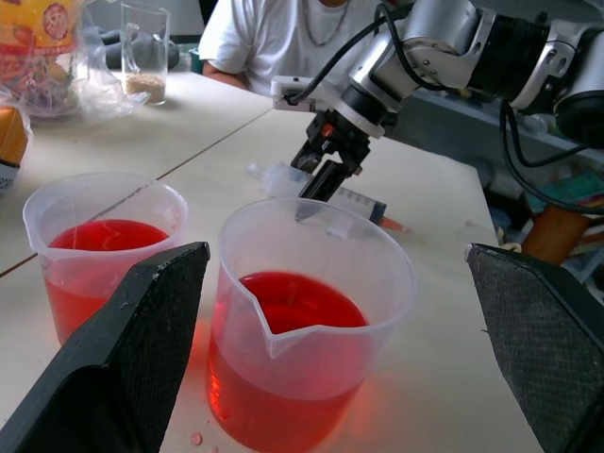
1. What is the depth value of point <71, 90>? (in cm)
Depth: 42.4 cm.
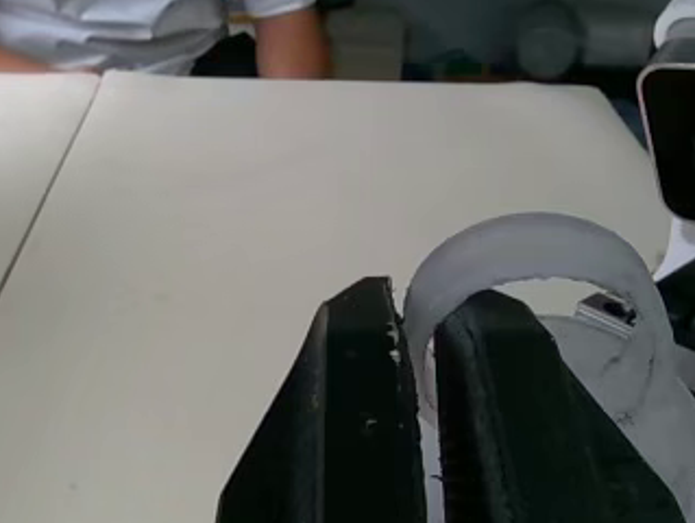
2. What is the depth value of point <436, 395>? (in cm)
Depth: 8.5 cm.
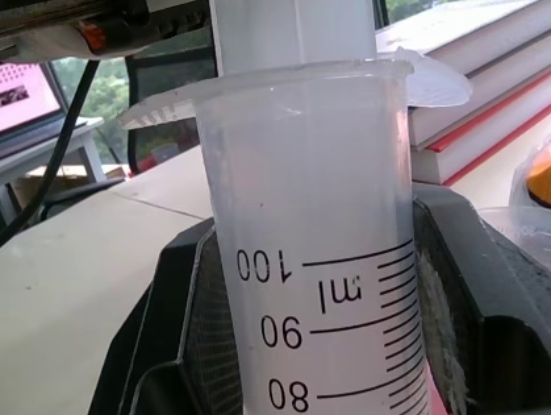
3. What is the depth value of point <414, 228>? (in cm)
Depth: 8.8 cm.
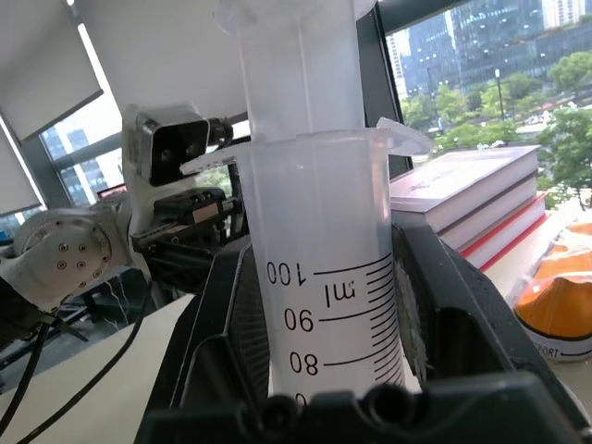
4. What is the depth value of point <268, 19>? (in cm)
Depth: 7.8 cm.
